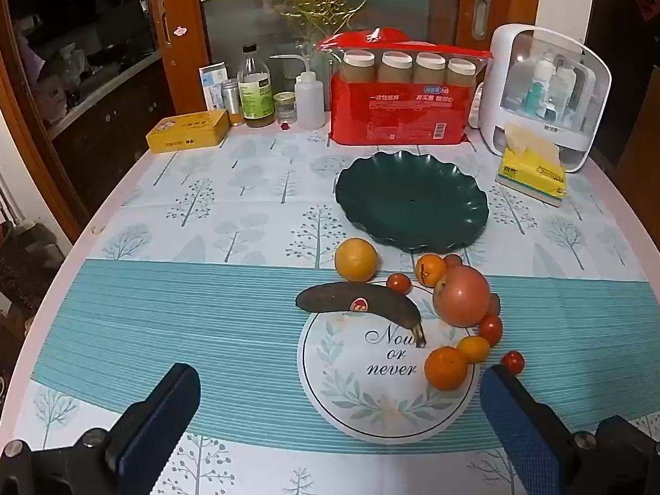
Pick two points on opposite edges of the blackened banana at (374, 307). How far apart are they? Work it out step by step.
True span ≈ 13.2 cm
Opposite edges: (310, 287), (421, 323)
Span in pixels = √((421 - 310)² + (323 - 287)²) = 117 px
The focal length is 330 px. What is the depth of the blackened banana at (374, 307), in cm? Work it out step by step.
Distance = focal length × true span / span in pixels = 330 × 13.2 / 117 = 37.2 cm
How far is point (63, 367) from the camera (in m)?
0.329
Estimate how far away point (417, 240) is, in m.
0.451
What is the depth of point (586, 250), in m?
0.455
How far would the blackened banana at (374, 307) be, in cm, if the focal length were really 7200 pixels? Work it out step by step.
Distance = focal length × true span / span in pixels = 7200 × 13.2 / 117 = 812.3 cm
